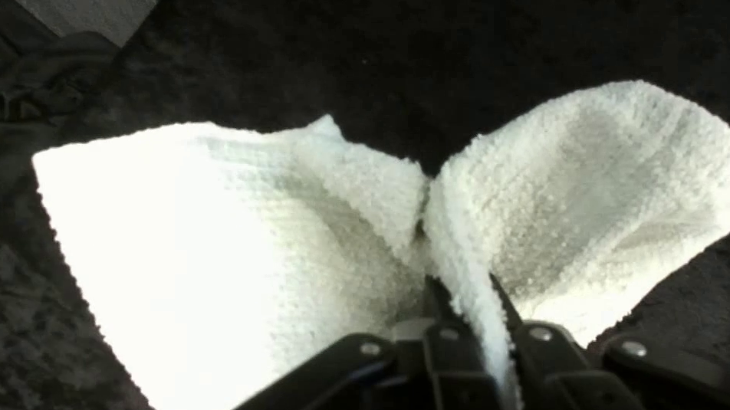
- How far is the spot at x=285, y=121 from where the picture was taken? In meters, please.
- 0.199 m.
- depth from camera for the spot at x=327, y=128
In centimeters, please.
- Around 18.8 cm.
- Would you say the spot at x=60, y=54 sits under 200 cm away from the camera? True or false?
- true
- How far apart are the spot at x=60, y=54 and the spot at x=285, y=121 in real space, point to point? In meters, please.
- About 1.083 m.
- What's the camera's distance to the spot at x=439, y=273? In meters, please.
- 0.160 m from the camera.
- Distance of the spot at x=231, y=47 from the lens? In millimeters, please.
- Roughly 194 mm.
